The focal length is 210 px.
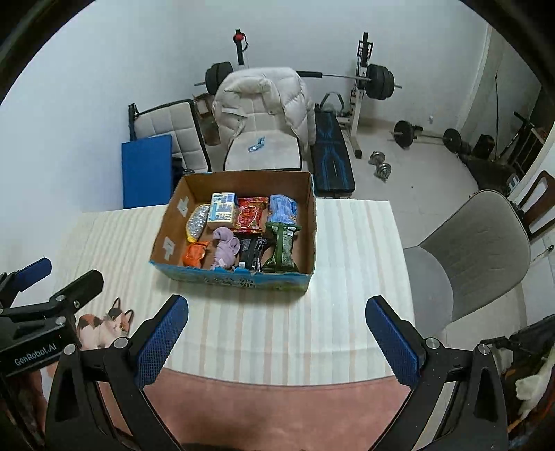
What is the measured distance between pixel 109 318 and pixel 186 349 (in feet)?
0.868

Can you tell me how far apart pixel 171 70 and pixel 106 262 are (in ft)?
4.570

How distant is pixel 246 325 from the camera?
0.417 metres

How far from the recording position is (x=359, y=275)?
457mm

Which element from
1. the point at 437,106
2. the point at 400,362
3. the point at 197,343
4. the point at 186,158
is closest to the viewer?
the point at 400,362

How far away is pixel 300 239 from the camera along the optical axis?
50.0 cm

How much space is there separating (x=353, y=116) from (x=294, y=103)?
883 mm

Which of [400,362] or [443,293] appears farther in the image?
[443,293]

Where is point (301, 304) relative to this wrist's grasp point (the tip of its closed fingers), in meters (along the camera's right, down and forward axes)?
(0.051, 0.108, 0.304)

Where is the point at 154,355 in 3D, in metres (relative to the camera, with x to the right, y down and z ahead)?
(-0.051, 0.050, 0.070)

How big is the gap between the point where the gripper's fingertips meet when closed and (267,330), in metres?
0.322

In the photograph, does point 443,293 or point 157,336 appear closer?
point 157,336

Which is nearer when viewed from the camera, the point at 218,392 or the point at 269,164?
the point at 218,392

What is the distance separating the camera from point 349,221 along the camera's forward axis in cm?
52.9

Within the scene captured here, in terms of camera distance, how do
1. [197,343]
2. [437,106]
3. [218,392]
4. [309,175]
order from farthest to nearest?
[437,106]
[309,175]
[197,343]
[218,392]

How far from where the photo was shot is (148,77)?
853 mm

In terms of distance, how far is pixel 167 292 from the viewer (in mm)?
461

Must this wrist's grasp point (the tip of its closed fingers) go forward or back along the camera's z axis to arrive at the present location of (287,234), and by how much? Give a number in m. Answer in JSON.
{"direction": "forward", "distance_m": 0.313}

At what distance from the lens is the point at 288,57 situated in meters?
1.361

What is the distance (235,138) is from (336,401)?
133.5cm

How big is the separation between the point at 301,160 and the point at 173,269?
892 mm

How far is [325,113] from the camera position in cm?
168.6

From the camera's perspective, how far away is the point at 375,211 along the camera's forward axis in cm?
53.9

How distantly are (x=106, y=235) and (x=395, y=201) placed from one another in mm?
1708

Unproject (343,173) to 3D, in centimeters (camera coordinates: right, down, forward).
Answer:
(46.8, -43.2, 140.7)

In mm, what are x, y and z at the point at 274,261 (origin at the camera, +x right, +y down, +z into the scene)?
(-3, 53, 436)

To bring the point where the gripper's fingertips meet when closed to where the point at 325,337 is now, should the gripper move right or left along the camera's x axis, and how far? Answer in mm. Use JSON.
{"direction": "right", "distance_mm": 99}
